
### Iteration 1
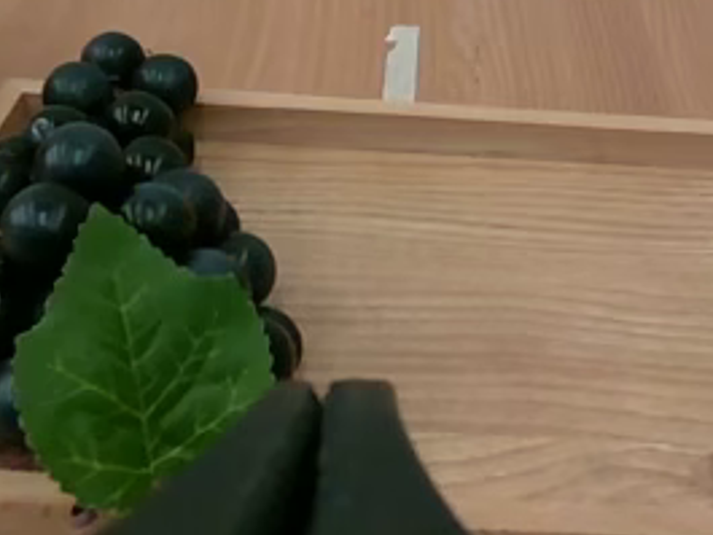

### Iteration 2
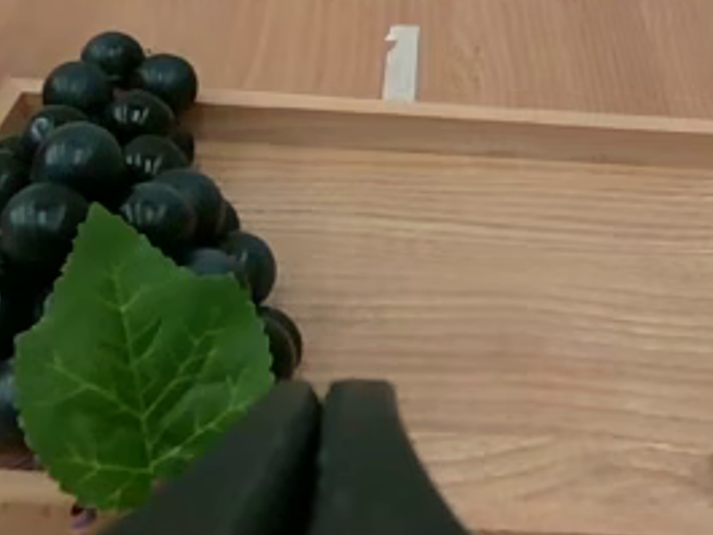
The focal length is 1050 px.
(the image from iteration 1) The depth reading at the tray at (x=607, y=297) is 11.8 in.
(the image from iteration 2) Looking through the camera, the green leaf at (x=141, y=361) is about 9.0 in away.
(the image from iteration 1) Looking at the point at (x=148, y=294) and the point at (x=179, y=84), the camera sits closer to the point at (x=148, y=294).
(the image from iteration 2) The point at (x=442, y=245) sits 12.4 in from the camera.
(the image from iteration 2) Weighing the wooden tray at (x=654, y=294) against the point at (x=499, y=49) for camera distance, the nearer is the wooden tray at (x=654, y=294).
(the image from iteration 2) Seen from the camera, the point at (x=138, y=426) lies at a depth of 9.1 in.
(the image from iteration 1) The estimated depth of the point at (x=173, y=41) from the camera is 16.5 in.
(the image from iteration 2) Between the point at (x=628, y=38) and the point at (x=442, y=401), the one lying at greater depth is the point at (x=628, y=38).
